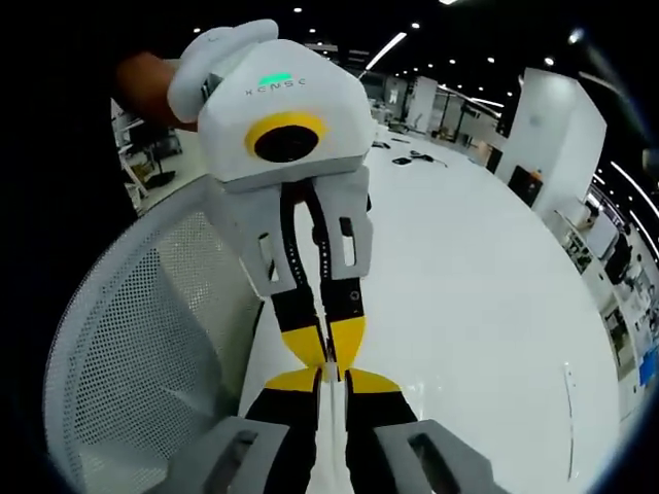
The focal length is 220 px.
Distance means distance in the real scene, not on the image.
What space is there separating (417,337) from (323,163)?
24.9 cm

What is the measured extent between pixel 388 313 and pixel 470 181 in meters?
0.90

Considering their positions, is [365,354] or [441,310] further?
[441,310]

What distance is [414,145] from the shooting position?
1083 millimetres

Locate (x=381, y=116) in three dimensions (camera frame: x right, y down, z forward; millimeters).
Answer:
(1070, -3107, 3684)

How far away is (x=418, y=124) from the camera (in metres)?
4.49

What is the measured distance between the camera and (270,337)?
238 mm

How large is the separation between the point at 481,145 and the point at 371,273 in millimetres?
6127

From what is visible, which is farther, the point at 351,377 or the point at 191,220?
the point at 191,220

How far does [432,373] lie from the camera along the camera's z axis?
22.4 cm

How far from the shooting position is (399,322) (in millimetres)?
273

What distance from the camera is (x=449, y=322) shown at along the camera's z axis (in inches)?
10.97

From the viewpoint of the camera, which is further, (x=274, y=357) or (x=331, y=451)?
(x=274, y=357)

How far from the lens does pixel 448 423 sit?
0.18m

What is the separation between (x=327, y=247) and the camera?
121 millimetres

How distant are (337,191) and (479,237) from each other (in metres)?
0.52

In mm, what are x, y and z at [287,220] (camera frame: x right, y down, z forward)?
(-24, -26, 122)
